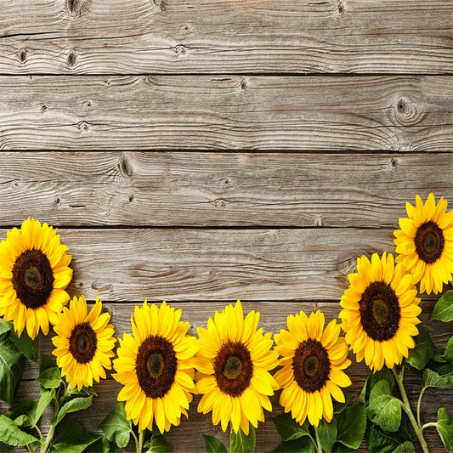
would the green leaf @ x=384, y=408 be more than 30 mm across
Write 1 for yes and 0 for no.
1
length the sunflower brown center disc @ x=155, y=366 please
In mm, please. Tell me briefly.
Probably 76 mm.
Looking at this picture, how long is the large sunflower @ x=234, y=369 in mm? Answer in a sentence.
My estimate is 153 mm.
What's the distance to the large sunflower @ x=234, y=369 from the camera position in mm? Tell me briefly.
About 791 mm.
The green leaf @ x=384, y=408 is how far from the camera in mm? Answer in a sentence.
I'd estimate 806 mm.
